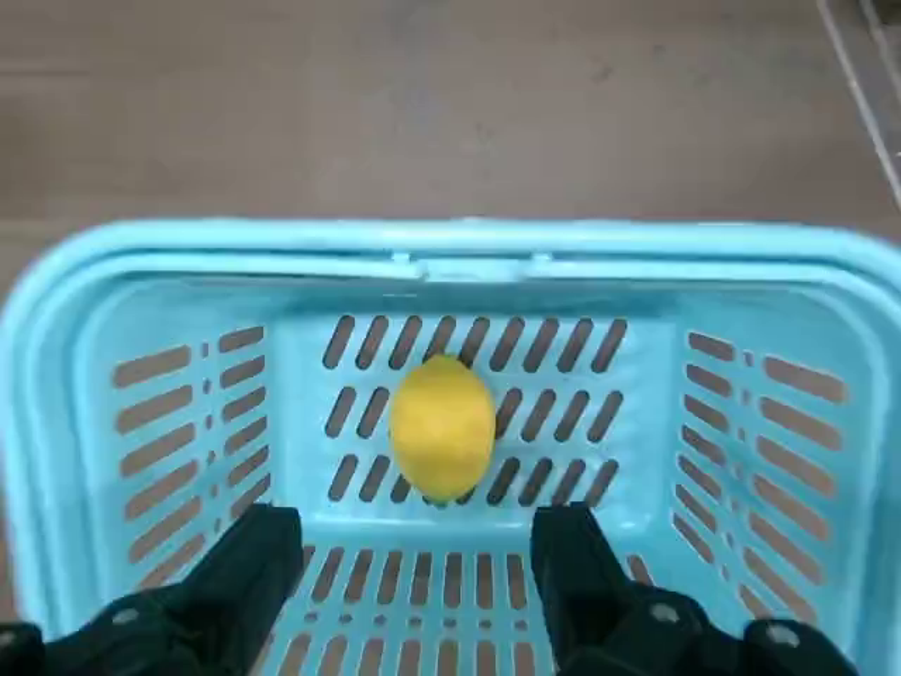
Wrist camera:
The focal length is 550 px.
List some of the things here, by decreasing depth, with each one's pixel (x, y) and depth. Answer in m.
- yellow lemon: [442, 418], 0.305 m
- light blue plastic basket: [725, 400], 0.286 m

